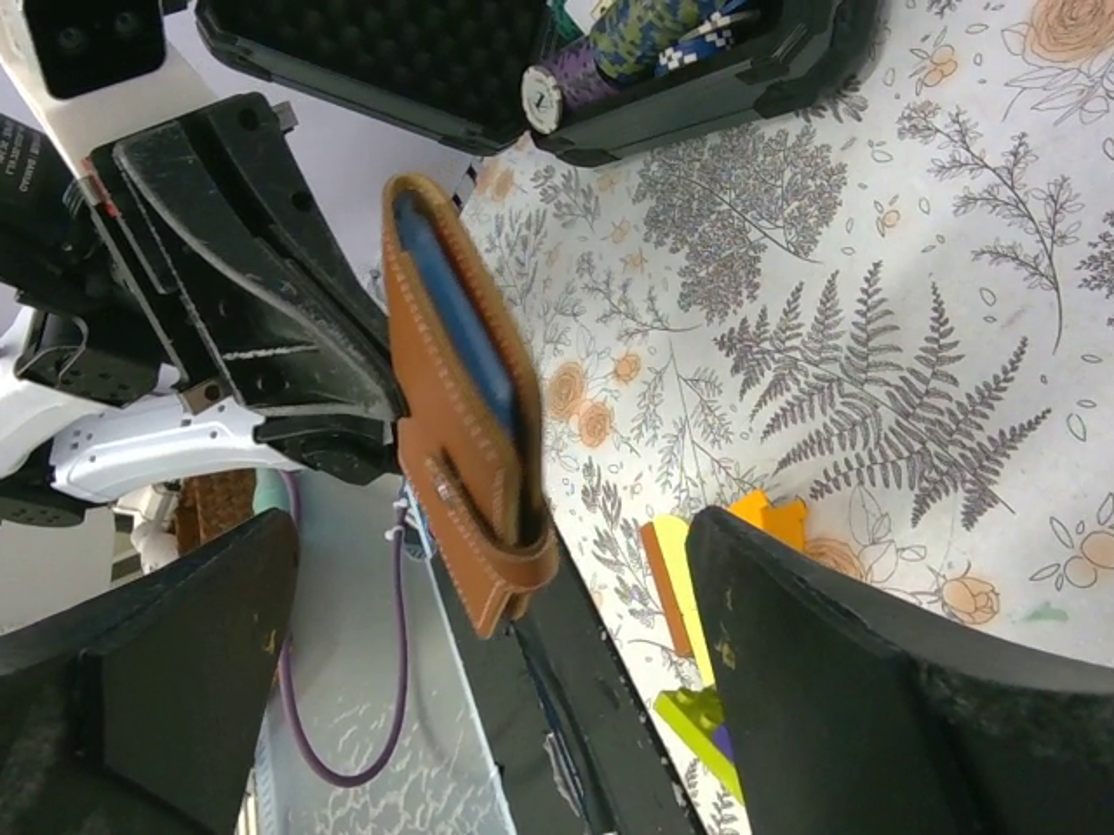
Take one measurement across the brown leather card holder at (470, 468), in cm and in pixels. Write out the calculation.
True span ≈ 11.6 cm
Edge pixels: (442, 190), (494, 632)
Apparent span = √((494 − 442)² + (632 − 190)²) = 445 px
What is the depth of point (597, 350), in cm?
46.8
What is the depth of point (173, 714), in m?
0.090
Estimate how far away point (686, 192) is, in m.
0.432
